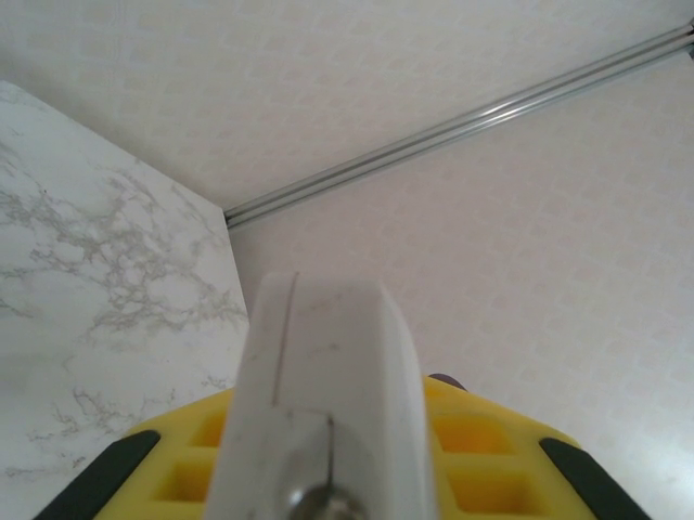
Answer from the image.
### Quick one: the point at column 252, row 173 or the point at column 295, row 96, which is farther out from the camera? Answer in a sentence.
The point at column 252, row 173 is the more distant one.

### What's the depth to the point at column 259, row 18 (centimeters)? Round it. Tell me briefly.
Depth: 48 cm.

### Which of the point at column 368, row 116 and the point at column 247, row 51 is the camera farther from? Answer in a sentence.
The point at column 368, row 116 is further.

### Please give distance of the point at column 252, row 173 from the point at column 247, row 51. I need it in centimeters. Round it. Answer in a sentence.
I get 30 cm.

